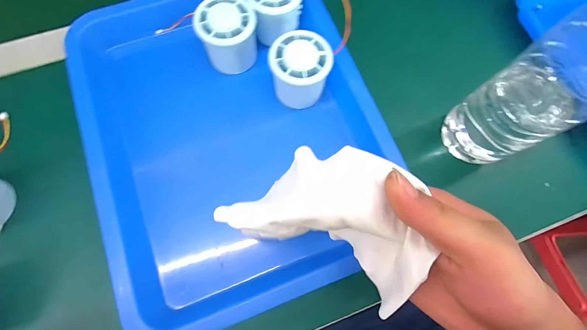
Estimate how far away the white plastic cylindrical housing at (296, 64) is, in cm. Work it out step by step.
Edge pixels: (300, 29), (300, 109)
Actual span: about 7.8 cm
Span in pixels = 109 - 29 = 80 px
Focal length: about 290 px
Depth = focal length * actual span / span in pixels = 290 * 7.8 / 80 = 28.3 cm
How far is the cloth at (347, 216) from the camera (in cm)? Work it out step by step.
Edge pixels: (217, 207), (395, 312)
Actual span: about 12.9 cm
Span in pixels = sqrt((395 - 217)^2 + (312 - 207)^2) = 207 px
Depth = focal length * actual span / span in pixels = 290 * 12.9 / 207 = 18.1 cm
